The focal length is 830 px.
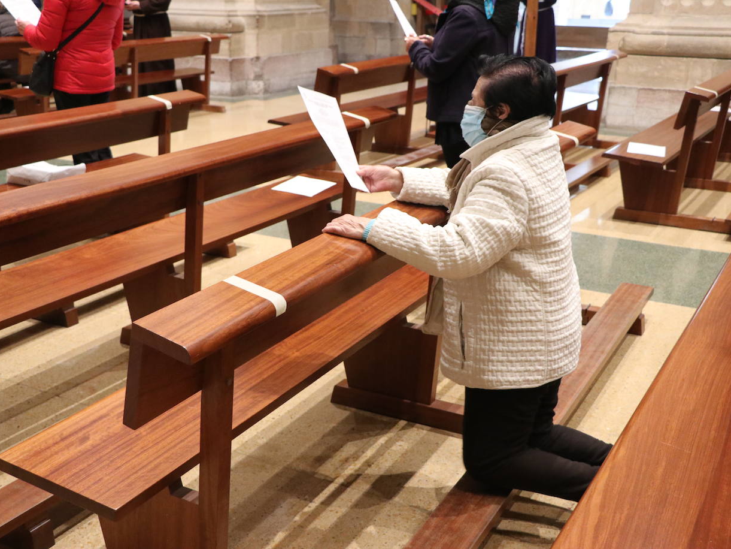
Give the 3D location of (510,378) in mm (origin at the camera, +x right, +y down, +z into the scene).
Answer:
(345, 246, 1965)

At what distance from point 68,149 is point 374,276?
1871mm

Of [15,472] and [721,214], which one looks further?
[721,214]

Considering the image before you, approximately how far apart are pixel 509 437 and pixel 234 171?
54.9 inches

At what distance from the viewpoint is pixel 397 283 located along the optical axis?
9.43ft

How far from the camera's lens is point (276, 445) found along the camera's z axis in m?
2.64

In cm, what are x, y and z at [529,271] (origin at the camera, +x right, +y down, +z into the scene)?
(38, -1, 192)

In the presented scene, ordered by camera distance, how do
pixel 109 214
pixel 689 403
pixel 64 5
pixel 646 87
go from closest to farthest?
1. pixel 689 403
2. pixel 109 214
3. pixel 64 5
4. pixel 646 87

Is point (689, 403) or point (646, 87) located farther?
point (646, 87)

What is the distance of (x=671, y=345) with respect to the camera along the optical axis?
3.45 metres

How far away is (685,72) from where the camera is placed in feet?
25.8

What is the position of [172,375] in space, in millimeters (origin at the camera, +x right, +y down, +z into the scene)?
(-356, 186, 1517)

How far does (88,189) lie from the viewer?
2.28 metres

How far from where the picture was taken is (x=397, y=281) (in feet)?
9.48

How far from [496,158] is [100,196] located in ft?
3.65

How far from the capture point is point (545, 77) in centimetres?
188

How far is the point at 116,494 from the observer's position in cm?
168

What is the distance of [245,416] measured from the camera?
1985mm

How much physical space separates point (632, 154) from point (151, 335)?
4.35 meters

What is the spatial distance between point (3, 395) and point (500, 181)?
199 centimetres

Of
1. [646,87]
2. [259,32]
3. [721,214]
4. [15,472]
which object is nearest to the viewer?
[15,472]

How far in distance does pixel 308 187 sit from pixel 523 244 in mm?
2124

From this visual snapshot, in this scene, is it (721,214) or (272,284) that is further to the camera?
(721,214)
